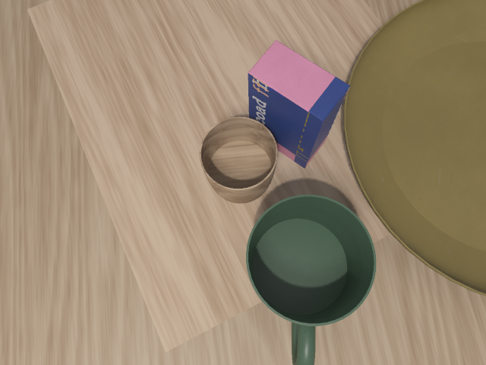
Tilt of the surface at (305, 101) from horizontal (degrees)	0
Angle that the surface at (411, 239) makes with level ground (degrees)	30
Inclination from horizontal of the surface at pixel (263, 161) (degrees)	0
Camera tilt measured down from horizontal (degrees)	73
